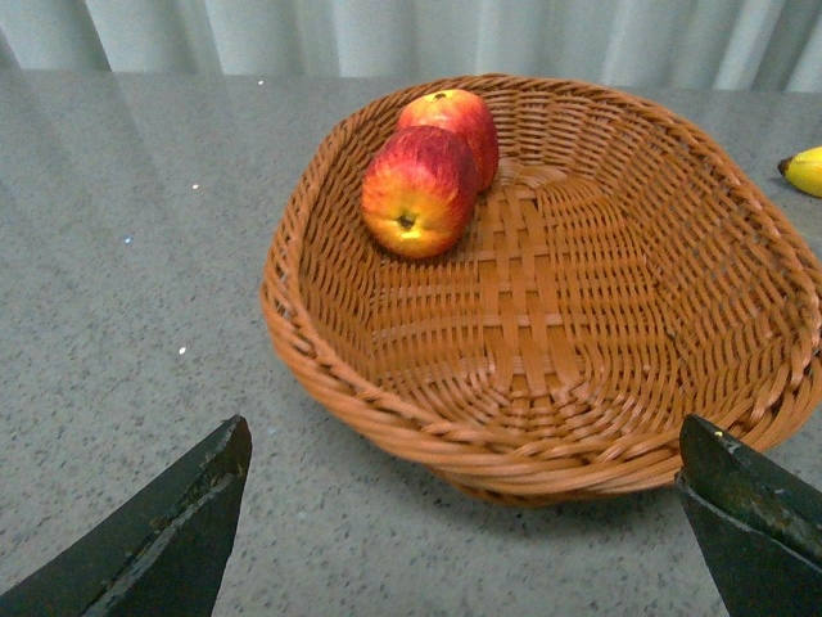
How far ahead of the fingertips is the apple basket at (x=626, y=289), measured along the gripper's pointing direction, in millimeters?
The apple basket at (x=626, y=289): 174 mm.
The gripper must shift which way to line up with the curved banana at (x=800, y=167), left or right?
I'm going with right.
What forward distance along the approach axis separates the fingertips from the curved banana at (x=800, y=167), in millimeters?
Approx. 300 mm.
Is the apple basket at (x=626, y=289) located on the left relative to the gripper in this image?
no
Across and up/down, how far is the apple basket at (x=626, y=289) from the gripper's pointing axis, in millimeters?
Move the gripper 110 mm to the right and 59 mm down.
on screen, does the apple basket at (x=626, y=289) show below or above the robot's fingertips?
In the picture, the apple basket at (x=626, y=289) is above the robot's fingertips.
